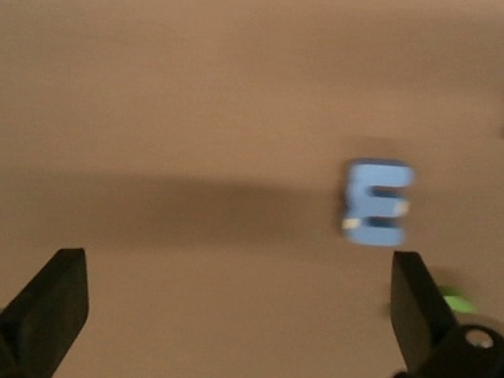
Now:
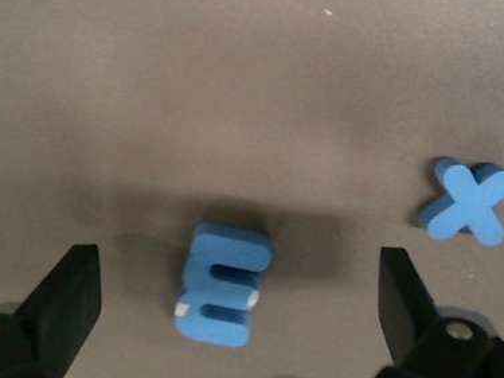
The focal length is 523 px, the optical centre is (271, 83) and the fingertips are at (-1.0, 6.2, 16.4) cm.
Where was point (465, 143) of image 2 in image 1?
out of view
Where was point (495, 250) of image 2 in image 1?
out of view
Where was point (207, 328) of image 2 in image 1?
[370, 234]
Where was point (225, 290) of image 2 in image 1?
[380, 204]
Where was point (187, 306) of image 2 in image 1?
[352, 220]
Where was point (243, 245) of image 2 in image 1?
[388, 169]
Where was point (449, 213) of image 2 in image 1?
out of view
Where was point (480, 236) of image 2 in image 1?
out of view
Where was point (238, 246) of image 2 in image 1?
[384, 170]
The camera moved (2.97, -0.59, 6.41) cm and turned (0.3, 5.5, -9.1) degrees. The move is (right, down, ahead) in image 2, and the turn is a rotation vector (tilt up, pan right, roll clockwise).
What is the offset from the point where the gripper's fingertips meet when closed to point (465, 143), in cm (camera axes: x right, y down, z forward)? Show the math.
Same point in image 1: out of view, so can't triangulate
Depth by eye ~ 15.8 cm
Right of the camera = (x - centre x) * depth / focal length = (465 - 271) * 15.8 / 523 = 5.9 cm
Down from the camera = (y - centre y) * depth / focal length = (143 - 83) * 15.8 / 523 = 1.8 cm
From the fingertips = (right, down, depth) - fingertips = (5.9, 1.8, 15.8) - (-1.0, 6.2, 16.4) = (6.9, -4.4, -0.6) cm
Would the fingertips close on that exact spot? no
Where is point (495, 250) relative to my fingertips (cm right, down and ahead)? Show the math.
Same point in image 1: out of view, so can't triangulate
Depth by eye ~ 16.6 cm
Right of the camera = (x - centre x) * depth / focal length = (495 - 271) * 16.6 / 523 = 7.1 cm
Down from the camera = (y - centre y) * depth / focal length = (250 - 83) * 16.6 / 523 = 5.3 cm
From the fingertips = (right, down, depth) - fingertips = (7.1, 5.3, 16.6) - (-1.0, 6.2, 16.4) = (8.1, -0.9, 0.2) cm
Would the fingertips close on that exact spot? no
